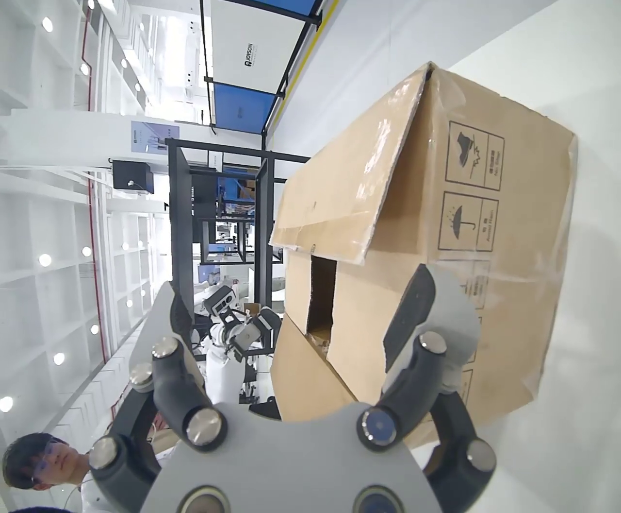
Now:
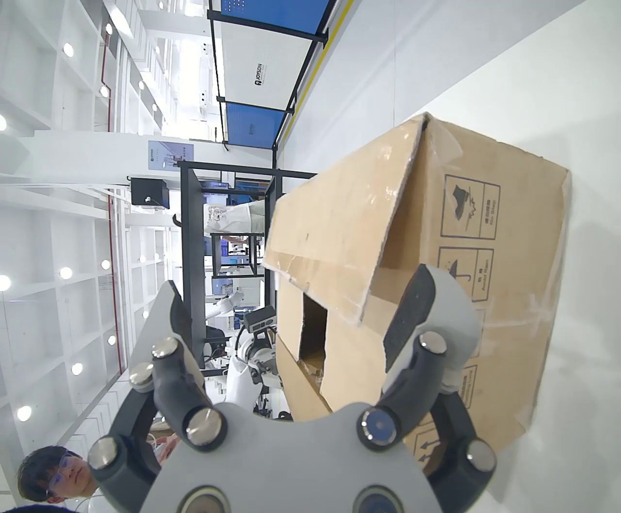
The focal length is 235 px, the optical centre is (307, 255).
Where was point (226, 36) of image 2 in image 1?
[216, 14]
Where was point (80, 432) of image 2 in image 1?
[65, 422]
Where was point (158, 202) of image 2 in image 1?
[141, 186]
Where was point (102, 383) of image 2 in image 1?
[85, 373]
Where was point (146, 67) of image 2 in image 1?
[130, 44]
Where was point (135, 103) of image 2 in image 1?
[117, 82]
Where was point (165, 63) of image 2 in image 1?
[150, 41]
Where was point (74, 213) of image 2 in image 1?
[53, 198]
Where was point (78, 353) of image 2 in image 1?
[60, 343]
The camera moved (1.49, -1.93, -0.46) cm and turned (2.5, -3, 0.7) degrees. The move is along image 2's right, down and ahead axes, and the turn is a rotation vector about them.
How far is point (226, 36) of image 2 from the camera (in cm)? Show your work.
In image 1: (216, 14)
Lens distortion: too large to triangulate
Estimated depth ~ 188.3 cm
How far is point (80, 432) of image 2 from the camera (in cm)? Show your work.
In image 1: (65, 422)
Lens distortion: too large to triangulate
Estimated depth ~ 311.8 cm
